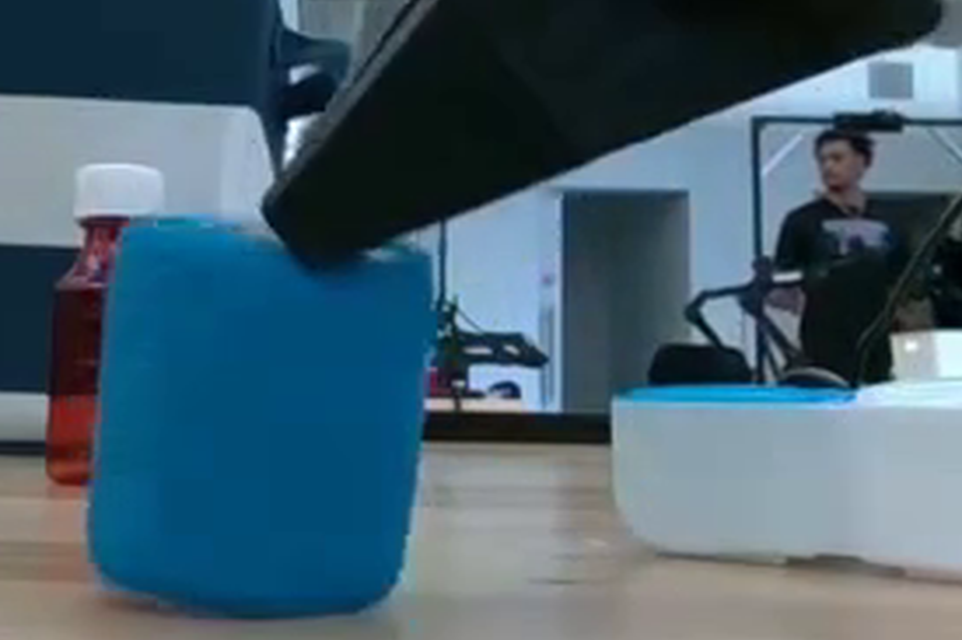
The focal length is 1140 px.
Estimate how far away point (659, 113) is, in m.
0.15
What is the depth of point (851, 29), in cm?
13.9
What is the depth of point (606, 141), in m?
0.15
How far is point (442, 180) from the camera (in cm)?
14.9
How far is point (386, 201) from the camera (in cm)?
15.0
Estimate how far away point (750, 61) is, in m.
0.14
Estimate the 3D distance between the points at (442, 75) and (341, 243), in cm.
2.6
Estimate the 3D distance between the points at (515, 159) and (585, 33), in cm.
1.8
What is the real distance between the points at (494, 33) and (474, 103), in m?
0.009
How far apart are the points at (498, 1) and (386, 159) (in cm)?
2.4
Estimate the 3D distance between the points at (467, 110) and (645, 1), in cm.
2.7
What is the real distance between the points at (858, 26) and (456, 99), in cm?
4.9
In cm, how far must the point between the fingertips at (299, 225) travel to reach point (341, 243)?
0.7
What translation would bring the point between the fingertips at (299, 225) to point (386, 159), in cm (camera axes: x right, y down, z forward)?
1.2, -0.8, -0.7
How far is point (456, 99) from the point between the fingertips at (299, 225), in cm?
2.7
